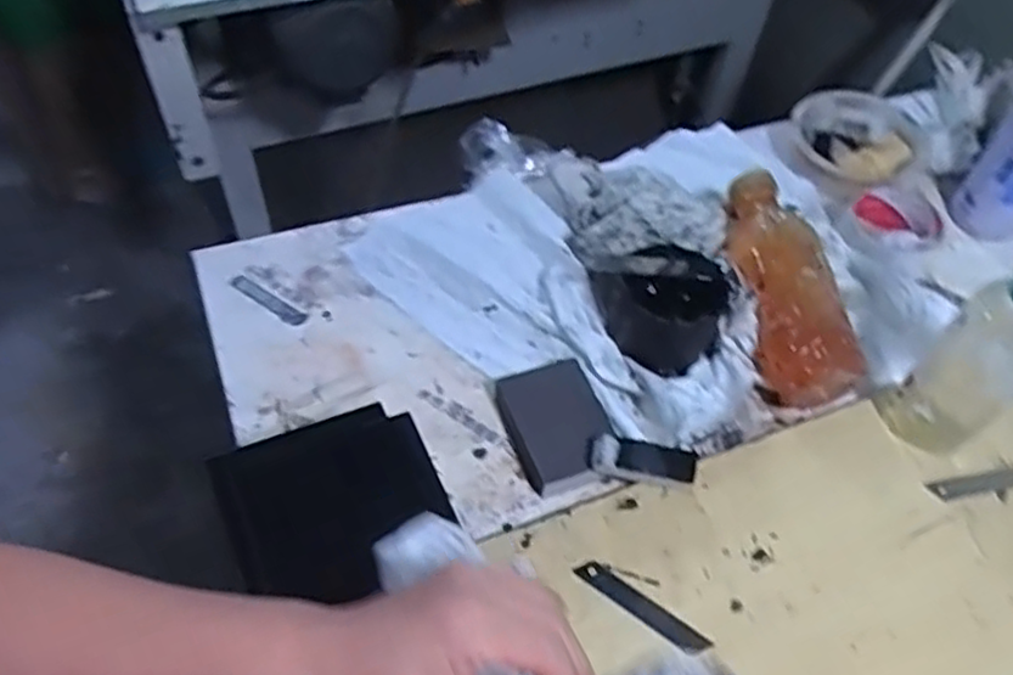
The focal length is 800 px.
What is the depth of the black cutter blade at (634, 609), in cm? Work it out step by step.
Opposite edges: (582, 564), (705, 652)
Real size ~ 10.3 cm
Size in the image = sqrt((705 - 582)**2 + (652 - 564)**2) = 151 px
Distance from the camera = focal length * real size / size in the image = 800 * 10.3 / 151 = 54.6 cm
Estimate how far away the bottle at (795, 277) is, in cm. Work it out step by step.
Opposite edges: (747, 172), (824, 406)
Real size ~ 20.4 cm
Size in the image = sqrt((824 - 747)**2 + (406 - 172)**2) = 246 px
Distance from the camera = focal length * real size / size in the image = 800 * 20.4 / 246 = 66.3 cm
